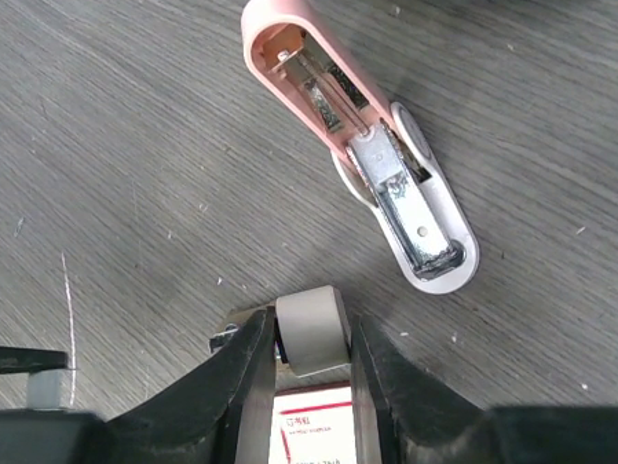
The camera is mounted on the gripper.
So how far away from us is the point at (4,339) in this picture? 307 mm
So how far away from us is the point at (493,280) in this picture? 186 mm
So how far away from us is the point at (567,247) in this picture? 175 mm
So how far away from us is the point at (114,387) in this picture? 268 mm
